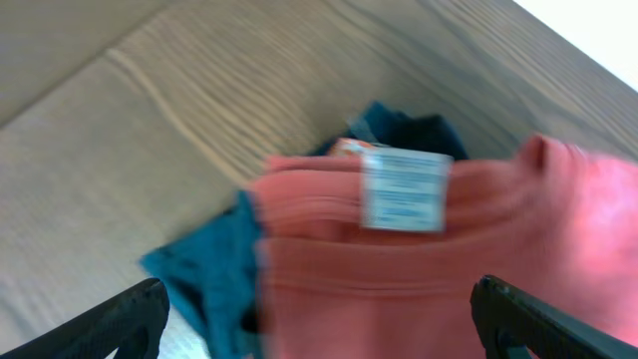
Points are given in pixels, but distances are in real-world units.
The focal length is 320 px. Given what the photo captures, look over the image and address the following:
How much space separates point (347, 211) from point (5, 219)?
0.976 ft

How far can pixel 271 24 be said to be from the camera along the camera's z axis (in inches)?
12.95

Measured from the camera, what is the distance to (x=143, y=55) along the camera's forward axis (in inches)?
12.22

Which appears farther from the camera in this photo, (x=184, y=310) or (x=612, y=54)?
(x=612, y=54)

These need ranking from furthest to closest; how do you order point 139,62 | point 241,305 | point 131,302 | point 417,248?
point 139,62 → point 241,305 → point 417,248 → point 131,302

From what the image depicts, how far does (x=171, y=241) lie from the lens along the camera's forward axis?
0.881 ft

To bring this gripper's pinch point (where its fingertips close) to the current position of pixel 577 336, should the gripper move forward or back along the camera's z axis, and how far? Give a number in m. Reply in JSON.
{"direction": "back", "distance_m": 0.035}

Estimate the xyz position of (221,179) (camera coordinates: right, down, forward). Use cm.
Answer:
(-8.8, -0.1, 28.5)

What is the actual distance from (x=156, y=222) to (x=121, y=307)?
219mm

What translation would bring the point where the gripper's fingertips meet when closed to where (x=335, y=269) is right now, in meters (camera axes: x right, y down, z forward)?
(0.007, 0.007, 0.054)

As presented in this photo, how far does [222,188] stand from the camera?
0.283 metres

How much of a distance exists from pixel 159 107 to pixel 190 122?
0.034 metres

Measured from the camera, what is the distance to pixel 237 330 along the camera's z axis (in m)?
0.217

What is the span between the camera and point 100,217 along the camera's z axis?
0.270 m

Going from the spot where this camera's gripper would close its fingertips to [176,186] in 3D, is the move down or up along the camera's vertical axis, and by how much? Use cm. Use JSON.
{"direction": "up", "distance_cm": 2.8}

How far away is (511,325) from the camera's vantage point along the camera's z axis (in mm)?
77

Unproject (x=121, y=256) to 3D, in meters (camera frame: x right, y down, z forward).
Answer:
(-0.165, 0.063, 0.264)

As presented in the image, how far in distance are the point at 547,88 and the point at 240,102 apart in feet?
1.024

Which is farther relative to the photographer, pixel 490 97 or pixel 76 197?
pixel 490 97

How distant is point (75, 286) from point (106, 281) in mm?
24

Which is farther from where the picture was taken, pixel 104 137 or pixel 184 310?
pixel 104 137

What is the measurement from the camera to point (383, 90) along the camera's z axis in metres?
0.318

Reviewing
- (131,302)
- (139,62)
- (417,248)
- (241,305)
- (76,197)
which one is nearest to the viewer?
(131,302)

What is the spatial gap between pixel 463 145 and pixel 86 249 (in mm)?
344

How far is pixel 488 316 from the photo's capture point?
0.088 meters

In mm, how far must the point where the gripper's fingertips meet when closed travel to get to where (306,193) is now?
66

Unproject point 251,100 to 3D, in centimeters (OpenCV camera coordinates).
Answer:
(-6.6, -7.6, 30.6)
